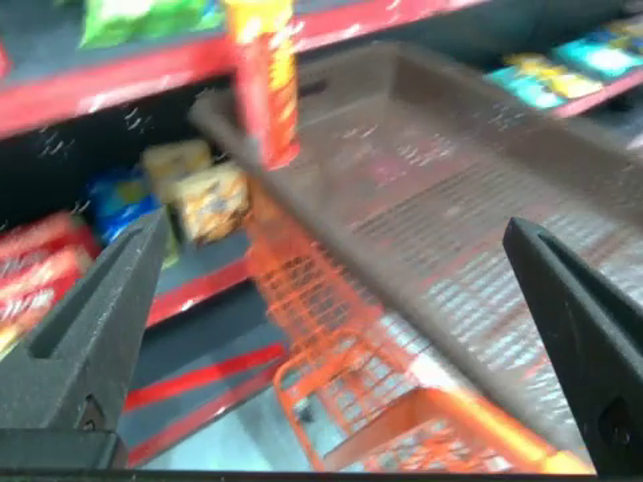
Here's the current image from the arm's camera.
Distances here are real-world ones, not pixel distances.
* **spatial distance the spot at <15, 74> to the spot at <181, 402>:** 811mm
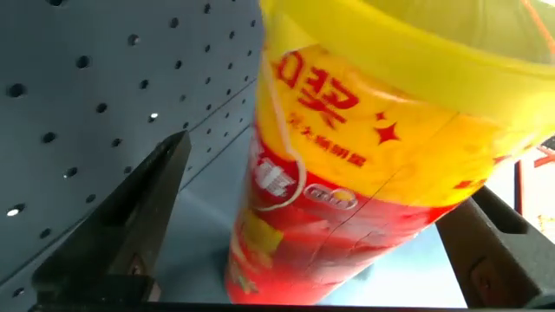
* **spatial distance the spot at <209, 260> to the spot at <16, 128>:** 140mm
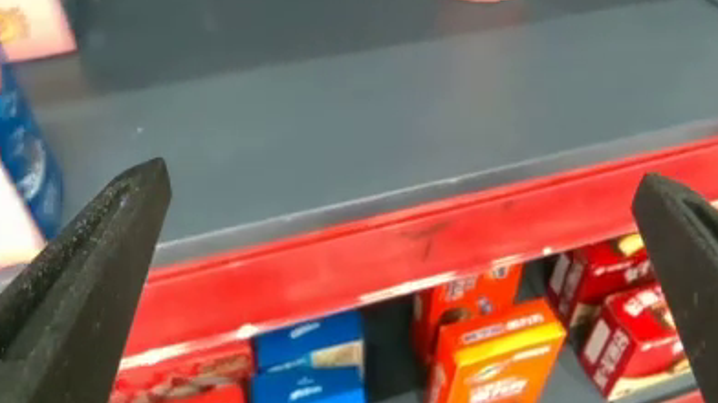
* **spatial distance the spot at <130, 39> to the spot at <717, 110>:** 348mm
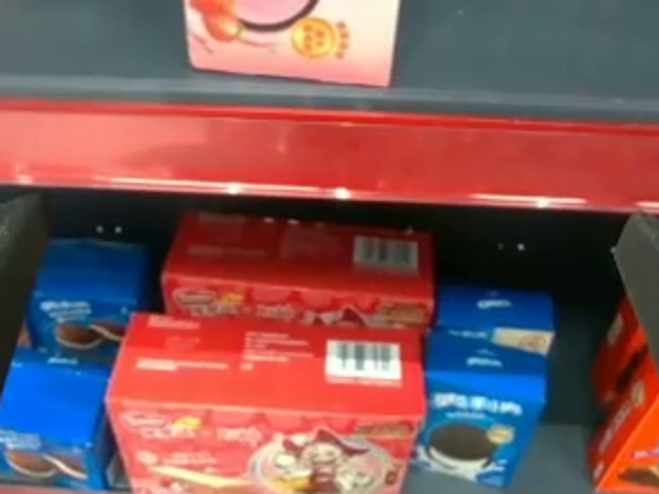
* **spatial distance the spot at <274, 62> to the spot at <147, 179>:** 83mm
